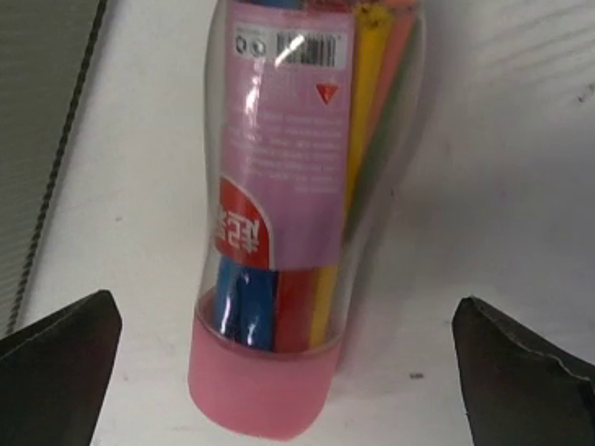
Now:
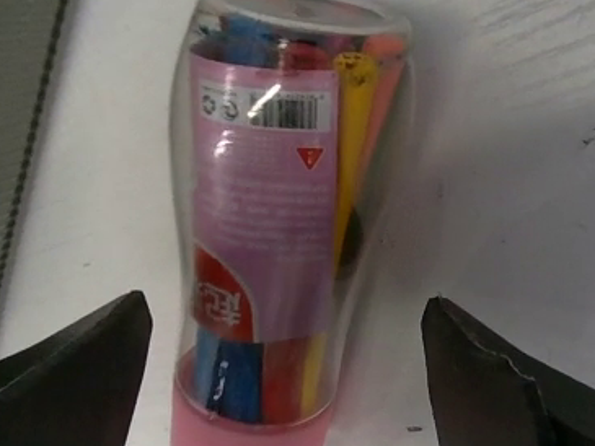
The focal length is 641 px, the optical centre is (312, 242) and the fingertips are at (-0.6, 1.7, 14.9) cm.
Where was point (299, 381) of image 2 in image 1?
[310, 311]
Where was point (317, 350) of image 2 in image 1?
[327, 282]
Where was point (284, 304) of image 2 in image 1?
[298, 233]
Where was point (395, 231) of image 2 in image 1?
[404, 186]
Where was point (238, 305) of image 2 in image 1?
[257, 232]
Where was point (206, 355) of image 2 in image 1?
[225, 282]
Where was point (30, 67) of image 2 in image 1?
[81, 23]
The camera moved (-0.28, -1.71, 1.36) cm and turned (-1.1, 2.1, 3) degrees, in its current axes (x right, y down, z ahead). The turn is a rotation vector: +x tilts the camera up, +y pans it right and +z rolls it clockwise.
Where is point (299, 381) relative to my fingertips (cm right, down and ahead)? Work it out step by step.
In image 1: (310, 311)
Lens distortion: small
With the camera's turn undone = (310, 311) rotated by (1.1, -2.1, -3) degrees = (290, 299)
Disparity in y = 299 - 381 = -82 px
Pixels from centre = 299 - 242 = 57 px
Depth = (focal length · move down - pixels from centre · move ahead) / disparity = (641 · (-1.71) - 57 · 1.36) / (-82) = (-1096.11 - 77.52) / (-82) = -1173.63 / (-82) = 14.3 cm
Right of the camera = (x - centre x) · depth / focal length = (299 - 312) · 14.3 / 641 = -0.3 cm
Down from the camera = (y - centre y) · depth / focal length = (381 - 242) · 14.3 / 641 = 3.1 cm
From the fingertips = (right, down, depth) - fingertips = (-0.3, 3.1, 14.3) - (-0.6, 1.7, 14.9) = (0.3, 1.4, -0.6) cm
Would closing now pinch that exact spot? yes
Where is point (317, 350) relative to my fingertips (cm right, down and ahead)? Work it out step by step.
In image 1: (327, 282)
Lens distortion: small
With the camera's turn undone = (327, 282) rotated by (1.1, -2.1, -3) degrees = (305, 269)
Disparity in y = 269 - 350 = -81 px
Pixels from centre = 269 - 242 = 27 px
Depth = (focal length · move down - pixels from centre · move ahead) / disparity = (641 · (-1.71) - 27 · 1.36) / (-81) = (-1096.11 - 36.72) / (-81) = -1132.83 / (-81) = 14.0 cm
Right of the camera = (x - centre x) · depth / focal length = (317 - 312) · 14.0 / 641 = 0.1 cm
Down from the camera = (y - centre y) · depth / focal length = (350 - 242) · 14.0 / 641 = 2.4 cm
From the fingertips = (right, down, depth) - fingertips = (0.1, 2.4, 14.0) - (-0.6, 1.7, 14.9) = (0.7, 0.7, -0.9) cm
Would closing now pinch that exact spot? yes
